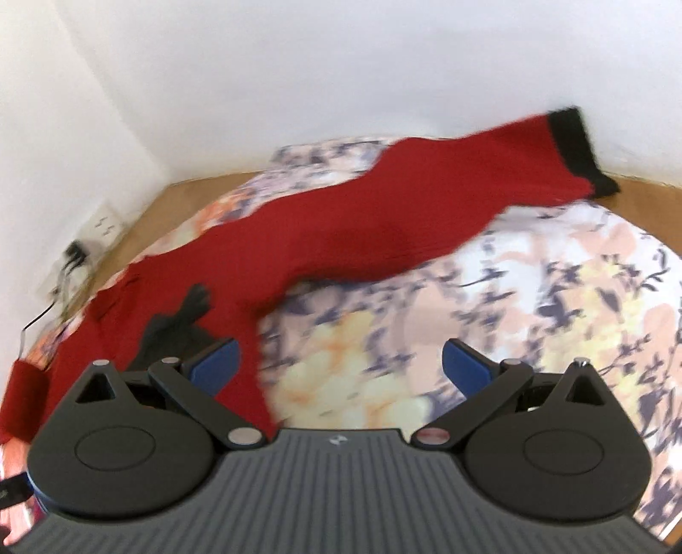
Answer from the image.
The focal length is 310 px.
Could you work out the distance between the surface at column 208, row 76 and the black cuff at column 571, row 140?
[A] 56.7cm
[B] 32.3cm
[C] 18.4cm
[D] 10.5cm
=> A
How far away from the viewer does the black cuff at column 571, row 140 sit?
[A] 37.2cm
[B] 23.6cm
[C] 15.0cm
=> B
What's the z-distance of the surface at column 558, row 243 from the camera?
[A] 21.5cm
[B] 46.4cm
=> A
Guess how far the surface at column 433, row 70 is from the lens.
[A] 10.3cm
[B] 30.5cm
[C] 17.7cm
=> B
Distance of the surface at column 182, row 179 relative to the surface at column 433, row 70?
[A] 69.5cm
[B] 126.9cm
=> A
